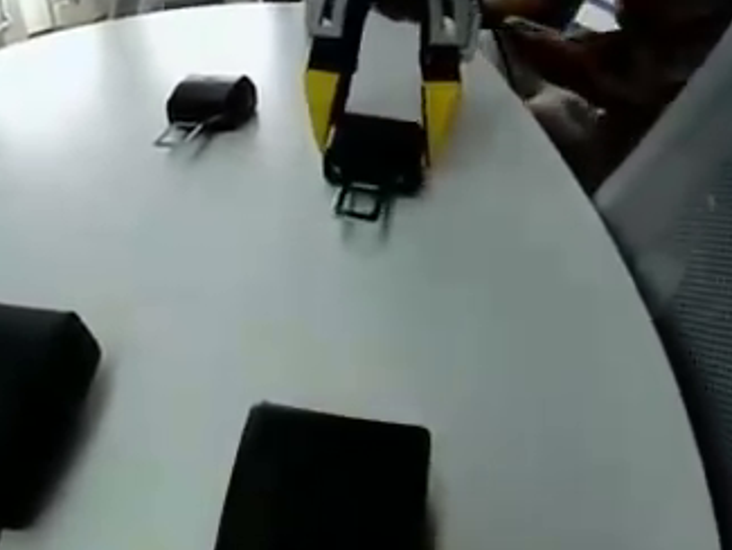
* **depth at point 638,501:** 0.136 m
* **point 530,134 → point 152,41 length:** 0.393 m
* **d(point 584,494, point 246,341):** 0.132 m
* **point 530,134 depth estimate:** 0.324 m
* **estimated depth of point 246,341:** 0.167 m
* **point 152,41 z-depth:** 0.441 m
